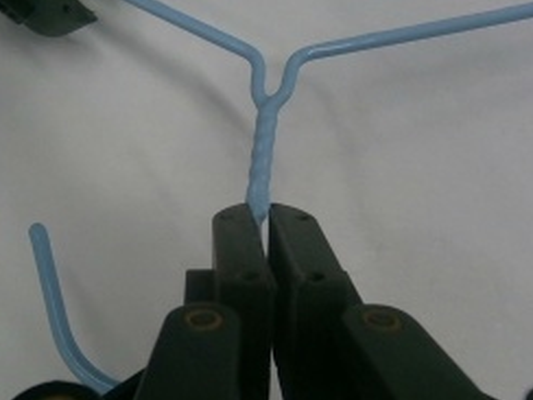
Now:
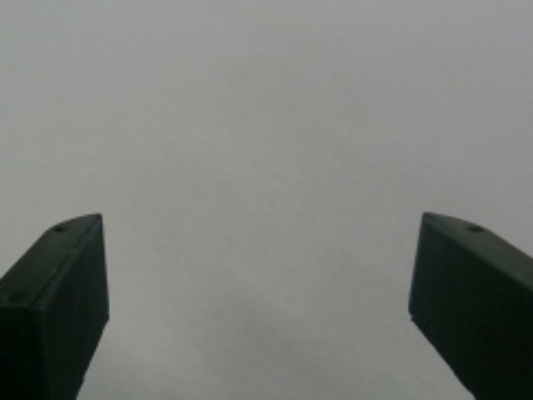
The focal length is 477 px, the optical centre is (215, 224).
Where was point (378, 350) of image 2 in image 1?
out of view
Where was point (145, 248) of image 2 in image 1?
[317, 159]
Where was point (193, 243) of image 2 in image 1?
[369, 169]
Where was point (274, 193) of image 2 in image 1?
[471, 137]
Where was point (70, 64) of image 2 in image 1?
out of view
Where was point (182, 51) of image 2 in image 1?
out of view
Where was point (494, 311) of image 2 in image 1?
on the gripper
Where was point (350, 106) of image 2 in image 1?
out of view
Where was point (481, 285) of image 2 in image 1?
on the gripper
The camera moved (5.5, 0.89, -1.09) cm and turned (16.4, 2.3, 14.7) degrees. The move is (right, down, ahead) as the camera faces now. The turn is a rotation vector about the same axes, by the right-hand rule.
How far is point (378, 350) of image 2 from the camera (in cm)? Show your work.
In image 1: out of view, so can't triangulate
Depth by eye ≈ 15.8 cm
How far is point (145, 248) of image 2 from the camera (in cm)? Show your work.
In image 1: (317, 159)
Lens distortion: small
With the camera's turn undone = (317, 159) rotated by (-16.4, -2.3, -14.7) degrees = (295, 274)
Shift in x = 295 - 145 = 150 px
Pixels from centre = 295 - 215 = 80 px
Depth = (focal length × move right - pixels from centre × move ahead) / shift = (477 × 5.5 - 80 × (-1.09)) / 150 = (2623.5 - (-87.2)) / 150 = 2710.7 / 150 = 18.1 cm
